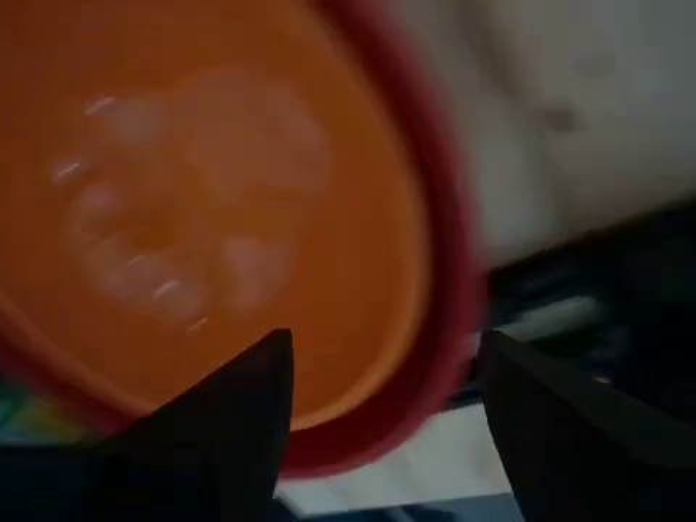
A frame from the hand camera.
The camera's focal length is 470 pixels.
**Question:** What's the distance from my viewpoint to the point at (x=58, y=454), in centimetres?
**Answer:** 3.5 cm.

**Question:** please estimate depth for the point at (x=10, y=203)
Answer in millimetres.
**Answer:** 222 mm.

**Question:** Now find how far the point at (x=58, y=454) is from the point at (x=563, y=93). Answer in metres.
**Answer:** 0.216 m.

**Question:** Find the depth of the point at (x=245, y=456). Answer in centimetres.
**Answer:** 7.0 cm.

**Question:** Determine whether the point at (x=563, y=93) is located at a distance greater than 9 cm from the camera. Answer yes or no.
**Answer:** Yes.

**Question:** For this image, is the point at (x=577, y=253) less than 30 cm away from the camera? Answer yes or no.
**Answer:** Yes.

